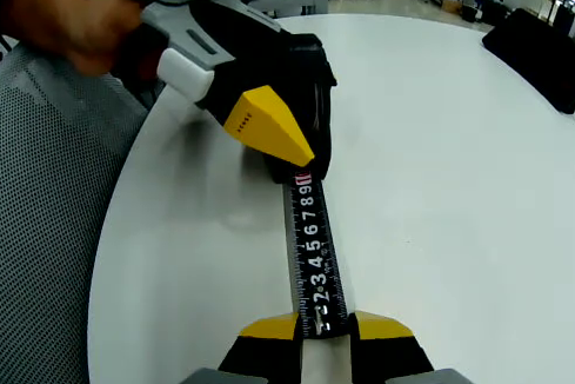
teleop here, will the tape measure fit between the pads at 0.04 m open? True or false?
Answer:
true
